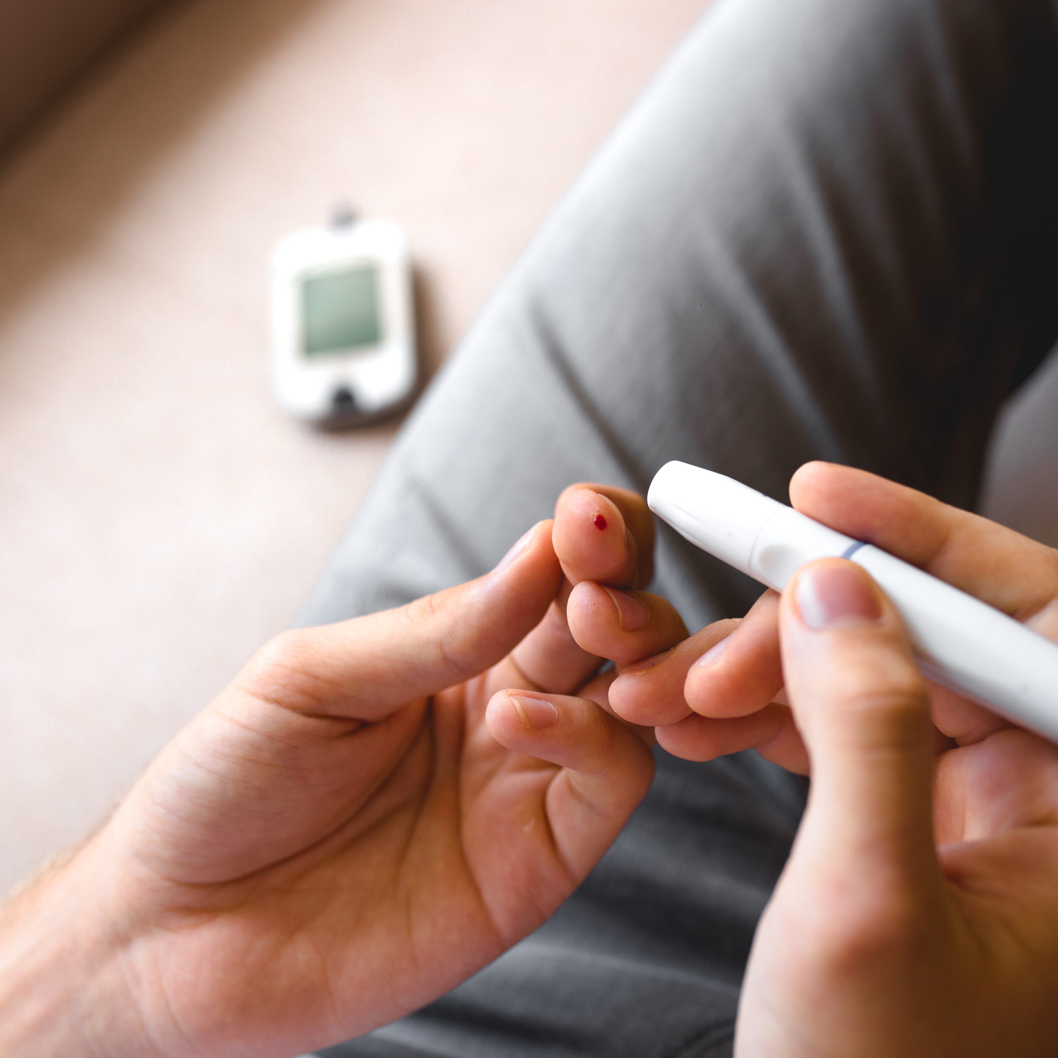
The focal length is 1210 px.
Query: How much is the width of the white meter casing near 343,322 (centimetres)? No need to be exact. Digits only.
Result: 5
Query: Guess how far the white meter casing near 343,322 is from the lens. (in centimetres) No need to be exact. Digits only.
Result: 45
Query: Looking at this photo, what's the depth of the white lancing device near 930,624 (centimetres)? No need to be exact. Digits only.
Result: 22
